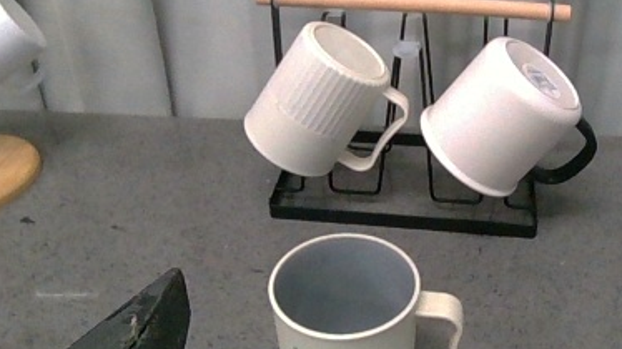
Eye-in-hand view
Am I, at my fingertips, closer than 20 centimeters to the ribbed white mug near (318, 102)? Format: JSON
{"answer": false}
